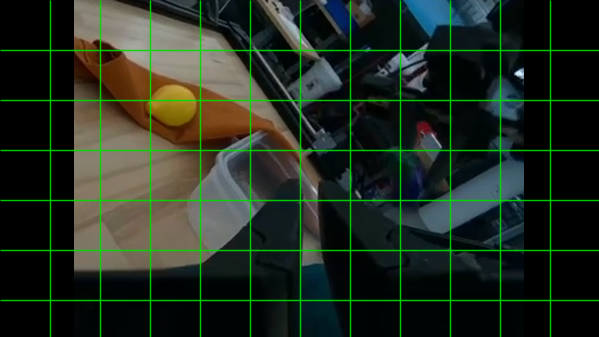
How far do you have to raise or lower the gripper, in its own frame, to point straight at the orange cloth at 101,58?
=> 13 millimeters up
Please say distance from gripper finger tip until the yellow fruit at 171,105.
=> 288 millimeters
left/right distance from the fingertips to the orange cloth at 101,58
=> 165 millimeters to the left
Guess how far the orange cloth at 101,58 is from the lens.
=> 317 millimeters
